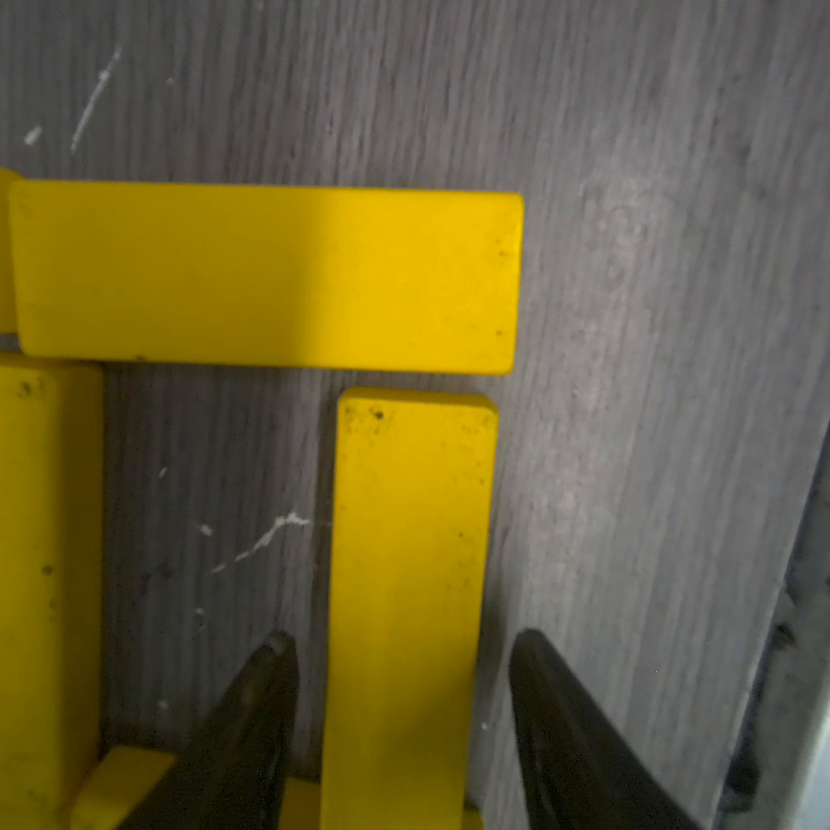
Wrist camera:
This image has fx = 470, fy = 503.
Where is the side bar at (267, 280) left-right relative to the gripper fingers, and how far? left 22mm
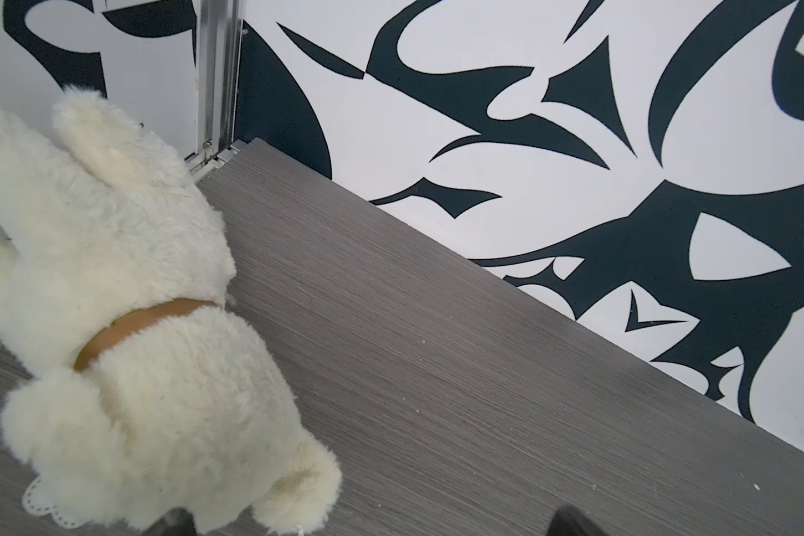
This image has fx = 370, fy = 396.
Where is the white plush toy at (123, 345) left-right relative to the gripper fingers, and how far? left 114mm
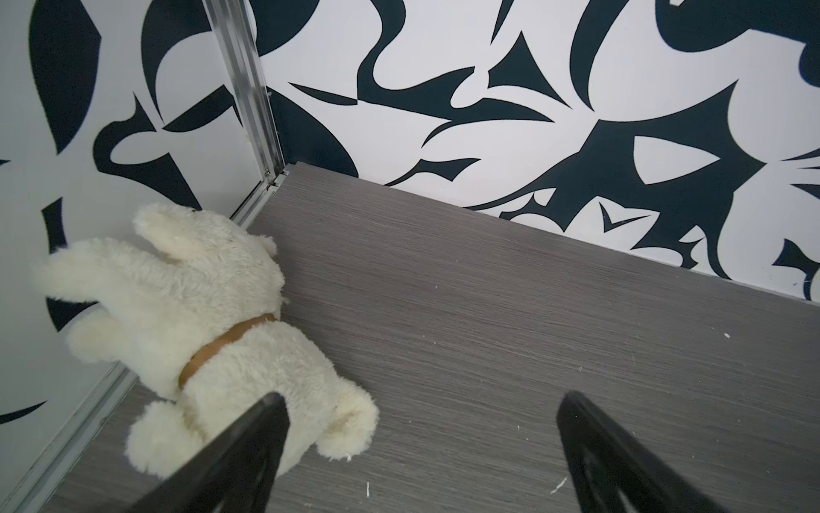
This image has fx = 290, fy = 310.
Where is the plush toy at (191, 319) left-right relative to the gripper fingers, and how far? left 174mm
